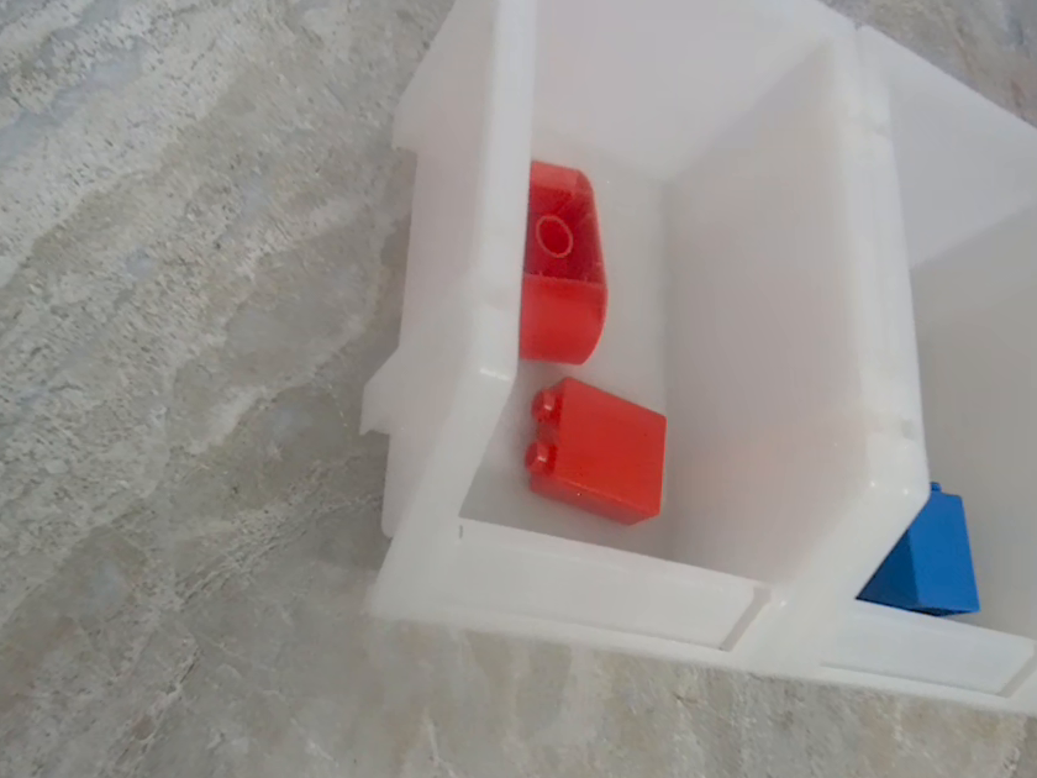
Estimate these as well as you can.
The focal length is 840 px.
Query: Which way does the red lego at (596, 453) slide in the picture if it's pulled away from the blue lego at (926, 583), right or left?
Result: left
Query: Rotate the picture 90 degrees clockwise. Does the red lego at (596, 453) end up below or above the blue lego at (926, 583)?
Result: above
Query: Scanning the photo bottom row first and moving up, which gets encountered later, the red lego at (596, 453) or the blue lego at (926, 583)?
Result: the red lego
